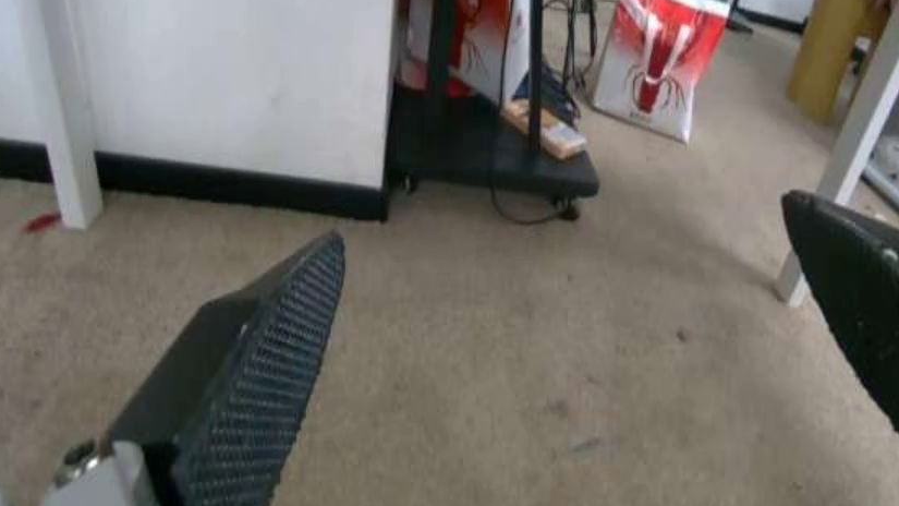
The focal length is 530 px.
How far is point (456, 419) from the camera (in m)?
0.652
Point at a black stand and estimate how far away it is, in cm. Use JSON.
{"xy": [445, 140], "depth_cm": 100.5}
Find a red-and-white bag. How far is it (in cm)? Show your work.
Pixel: (666, 31)
Edges: (607, 38), (704, 70)
Size in pixels = sqrt((704 - 607)^2 + (70 - 38)^2) = 102 px
Physical size: about 26.2 cm
Distance = focal length * physical size / size in pixels = 530 * 26.2 / 102 = 136.1 cm
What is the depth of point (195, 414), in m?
0.068
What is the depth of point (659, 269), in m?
0.992
